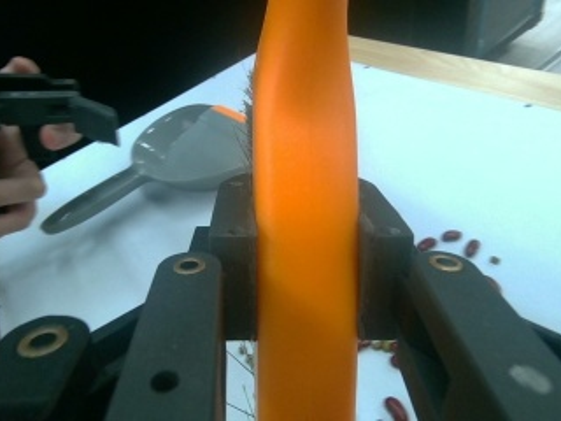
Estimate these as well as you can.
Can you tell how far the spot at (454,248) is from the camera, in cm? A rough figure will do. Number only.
28
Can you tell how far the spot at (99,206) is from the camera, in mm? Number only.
359
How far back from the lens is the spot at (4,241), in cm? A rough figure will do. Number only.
40
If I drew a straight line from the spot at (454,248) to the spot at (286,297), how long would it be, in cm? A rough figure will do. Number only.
23
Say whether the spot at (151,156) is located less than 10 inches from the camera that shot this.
nope
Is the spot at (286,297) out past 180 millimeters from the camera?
nope
